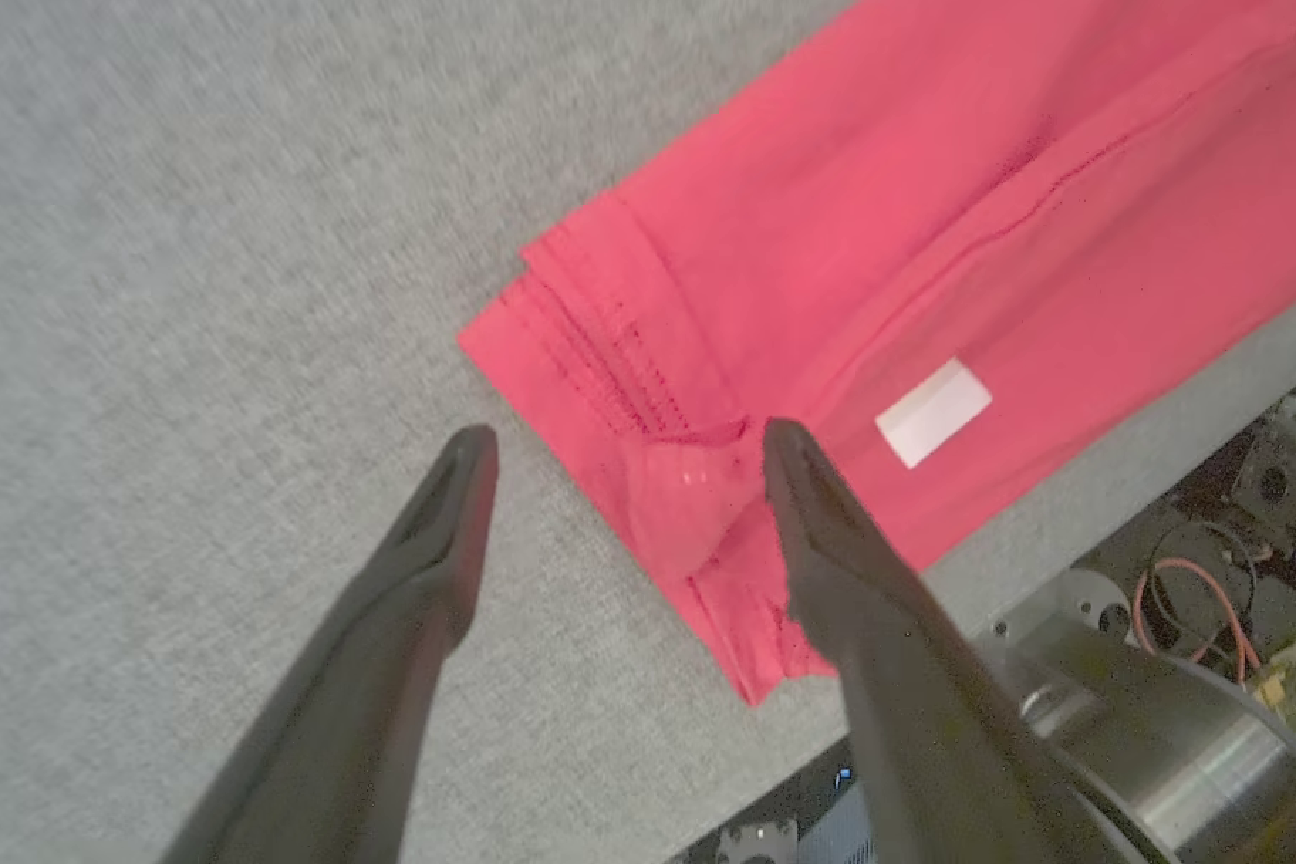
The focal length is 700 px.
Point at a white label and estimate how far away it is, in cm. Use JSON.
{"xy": [947, 400], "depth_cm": 16.8}
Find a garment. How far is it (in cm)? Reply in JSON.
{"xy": [1066, 158], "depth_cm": 15.3}
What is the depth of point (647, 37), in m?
0.149
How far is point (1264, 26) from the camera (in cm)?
15.9
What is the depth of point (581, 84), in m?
0.147
